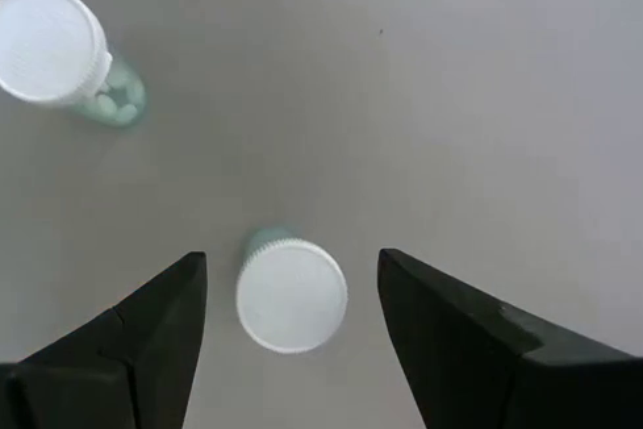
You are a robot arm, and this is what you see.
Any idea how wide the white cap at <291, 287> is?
0.024 m

